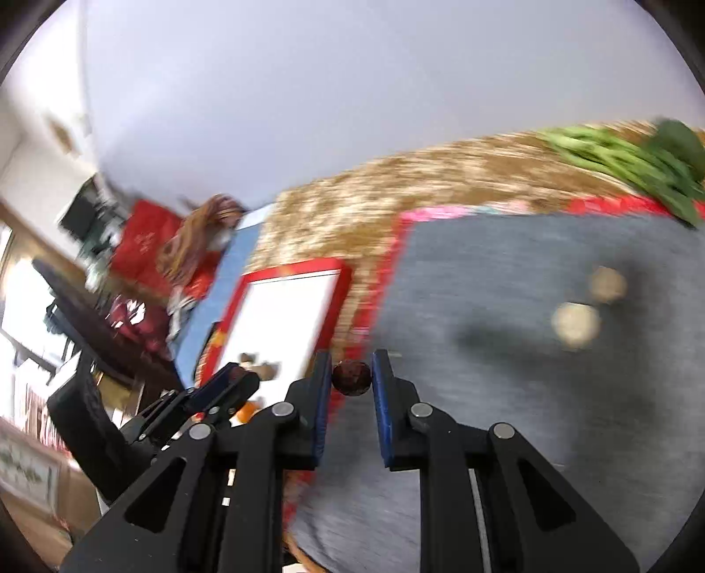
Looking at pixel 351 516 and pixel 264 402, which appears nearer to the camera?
pixel 351 516

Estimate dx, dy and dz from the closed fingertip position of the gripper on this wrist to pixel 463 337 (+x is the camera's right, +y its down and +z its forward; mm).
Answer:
(85, -2, 61)

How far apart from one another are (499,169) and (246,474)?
30.2 cm

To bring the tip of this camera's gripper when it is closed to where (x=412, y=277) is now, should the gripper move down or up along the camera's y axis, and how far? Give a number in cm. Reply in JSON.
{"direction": "up", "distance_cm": 5.0}

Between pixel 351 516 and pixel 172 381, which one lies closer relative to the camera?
pixel 351 516

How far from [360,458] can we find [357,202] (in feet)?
1.015

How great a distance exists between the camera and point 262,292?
1.460 feet

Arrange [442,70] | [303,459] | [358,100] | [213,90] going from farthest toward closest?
[213,90] → [358,100] → [442,70] → [303,459]

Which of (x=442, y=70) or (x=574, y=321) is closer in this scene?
(x=574, y=321)

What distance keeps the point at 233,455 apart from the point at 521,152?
329 mm

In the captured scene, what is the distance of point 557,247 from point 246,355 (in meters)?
0.371

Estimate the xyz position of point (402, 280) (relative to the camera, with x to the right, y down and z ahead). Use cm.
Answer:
(4.9, -1.0, 24.8)

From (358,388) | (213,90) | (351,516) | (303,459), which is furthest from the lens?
(213,90)

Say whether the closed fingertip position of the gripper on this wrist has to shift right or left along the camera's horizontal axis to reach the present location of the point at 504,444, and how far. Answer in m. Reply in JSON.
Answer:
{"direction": "right", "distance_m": 0.042}

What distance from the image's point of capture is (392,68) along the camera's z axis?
0.233 m

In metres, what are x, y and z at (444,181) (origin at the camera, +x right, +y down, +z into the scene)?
(0.107, -0.123, 0.274)

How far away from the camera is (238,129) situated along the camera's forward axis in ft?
1.379

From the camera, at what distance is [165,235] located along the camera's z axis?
76.1 centimetres

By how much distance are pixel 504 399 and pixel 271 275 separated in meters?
0.363

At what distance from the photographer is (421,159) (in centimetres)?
31.7

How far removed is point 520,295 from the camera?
0.172 m

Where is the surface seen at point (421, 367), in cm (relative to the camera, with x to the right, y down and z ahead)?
(5.6, 5.9, 20.1)

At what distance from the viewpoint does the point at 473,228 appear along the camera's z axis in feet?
0.718

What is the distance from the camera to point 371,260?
0.296 meters

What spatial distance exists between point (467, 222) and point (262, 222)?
1.623 feet

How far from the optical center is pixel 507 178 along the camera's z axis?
8.57 inches

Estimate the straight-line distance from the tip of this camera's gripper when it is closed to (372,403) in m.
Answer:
0.099
